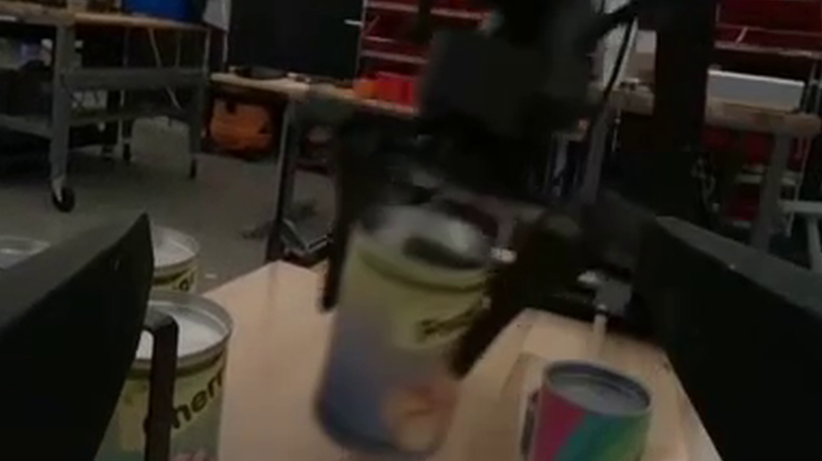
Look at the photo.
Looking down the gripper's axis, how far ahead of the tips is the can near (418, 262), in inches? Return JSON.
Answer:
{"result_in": 6.5}
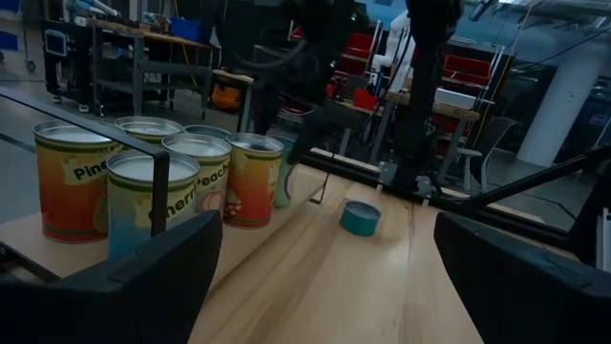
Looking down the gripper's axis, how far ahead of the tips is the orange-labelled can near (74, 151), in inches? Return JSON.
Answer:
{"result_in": 6.0}
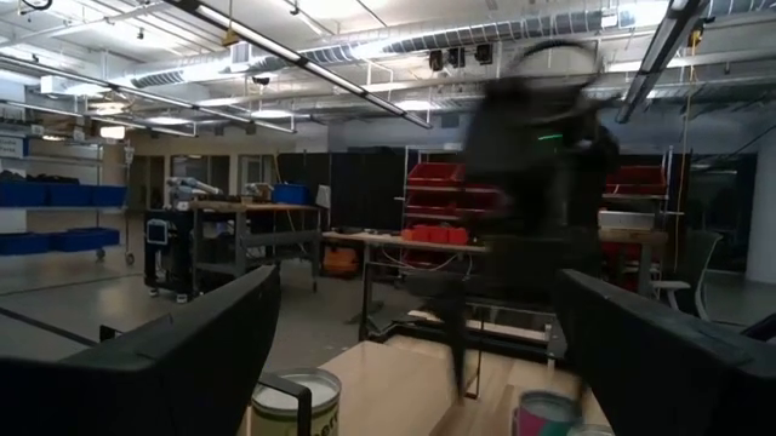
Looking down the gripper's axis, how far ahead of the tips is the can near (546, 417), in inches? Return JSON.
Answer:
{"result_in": 8.0}
